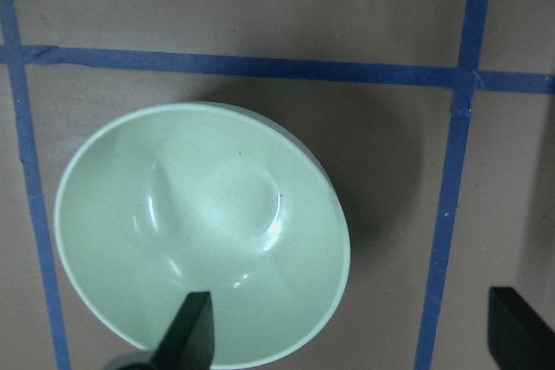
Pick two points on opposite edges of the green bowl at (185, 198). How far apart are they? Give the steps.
Real size ≈ 13.1 cm
Opposite edges: (59, 192), (348, 270)
Apparent size = √((348 − 59)² + (270 − 192)²) = 299 px
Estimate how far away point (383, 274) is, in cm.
25.8
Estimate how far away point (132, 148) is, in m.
0.225
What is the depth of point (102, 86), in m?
0.241
